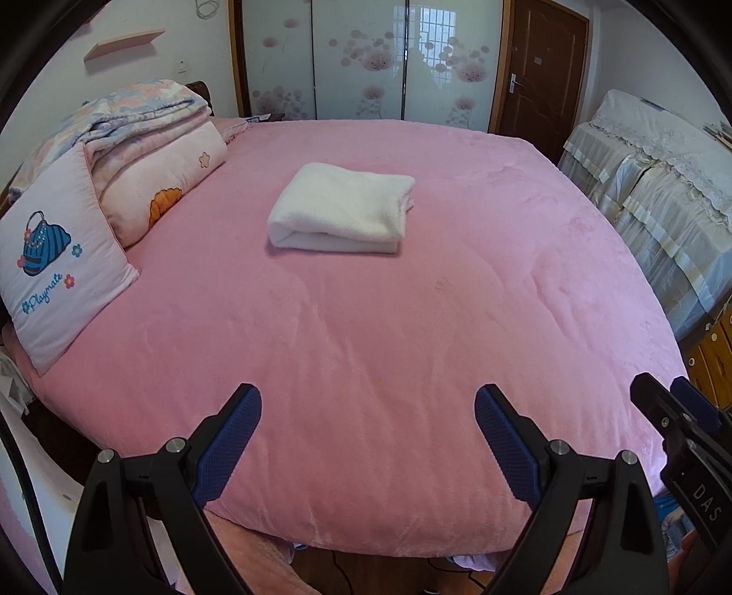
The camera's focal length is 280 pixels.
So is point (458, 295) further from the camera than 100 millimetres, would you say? yes
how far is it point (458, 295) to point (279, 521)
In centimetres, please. approx. 33.2 centimetres
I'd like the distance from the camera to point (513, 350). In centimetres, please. approx. 29.2 centimetres
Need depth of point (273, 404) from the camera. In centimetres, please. approx. 25.7 centimetres
